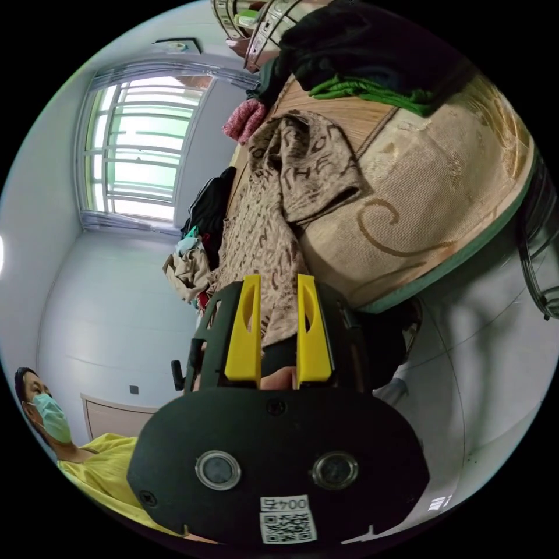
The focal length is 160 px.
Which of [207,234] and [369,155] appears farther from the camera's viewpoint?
[207,234]

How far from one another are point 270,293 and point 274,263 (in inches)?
2.02

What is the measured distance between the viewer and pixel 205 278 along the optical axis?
0.928 meters

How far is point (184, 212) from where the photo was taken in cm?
224.2

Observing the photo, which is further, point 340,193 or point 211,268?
point 211,268

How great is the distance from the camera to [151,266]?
2069mm

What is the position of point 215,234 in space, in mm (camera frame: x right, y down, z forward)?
(-376, -307, 927)

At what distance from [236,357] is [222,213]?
101.3cm

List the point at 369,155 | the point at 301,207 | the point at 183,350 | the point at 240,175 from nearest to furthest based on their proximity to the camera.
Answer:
the point at 369,155 → the point at 301,207 → the point at 240,175 → the point at 183,350

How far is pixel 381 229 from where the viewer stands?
5.95 inches

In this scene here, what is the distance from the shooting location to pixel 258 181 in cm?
40.7

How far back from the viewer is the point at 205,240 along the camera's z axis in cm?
90.3

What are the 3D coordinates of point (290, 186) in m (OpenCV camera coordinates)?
(0.022, -0.155, 0.232)

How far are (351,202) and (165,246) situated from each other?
9.986 feet

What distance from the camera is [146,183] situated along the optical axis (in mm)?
1737

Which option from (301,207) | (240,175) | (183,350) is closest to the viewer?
(301,207)

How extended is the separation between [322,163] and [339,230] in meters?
0.101

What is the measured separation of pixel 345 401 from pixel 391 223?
0.174 metres

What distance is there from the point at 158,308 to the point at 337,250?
2393mm

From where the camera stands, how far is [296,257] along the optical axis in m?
0.208

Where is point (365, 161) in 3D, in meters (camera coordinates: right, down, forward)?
(0.099, -0.138, 0.136)

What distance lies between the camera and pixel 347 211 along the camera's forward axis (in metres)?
0.165
